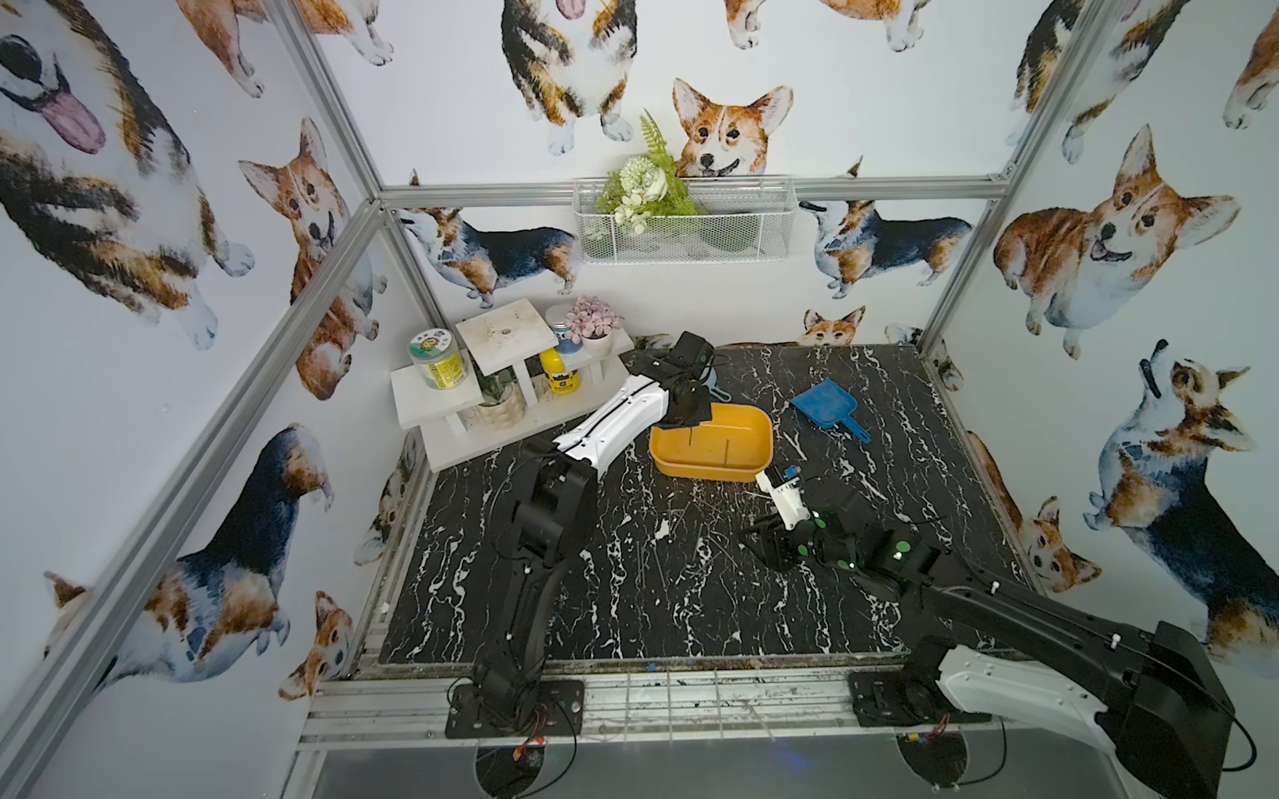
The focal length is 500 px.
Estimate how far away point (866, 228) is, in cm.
104.0
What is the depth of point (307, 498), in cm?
75.7
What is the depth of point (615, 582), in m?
0.875
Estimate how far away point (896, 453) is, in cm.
104.8
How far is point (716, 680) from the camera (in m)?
0.787
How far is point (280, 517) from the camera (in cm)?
70.1
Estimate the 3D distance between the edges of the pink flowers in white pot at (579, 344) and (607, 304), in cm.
9.4
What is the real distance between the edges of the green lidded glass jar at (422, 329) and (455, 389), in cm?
12.5
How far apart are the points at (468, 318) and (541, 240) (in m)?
0.219
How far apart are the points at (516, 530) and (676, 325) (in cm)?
75.3
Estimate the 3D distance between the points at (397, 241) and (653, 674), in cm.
93.5
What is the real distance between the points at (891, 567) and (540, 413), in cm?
77.6
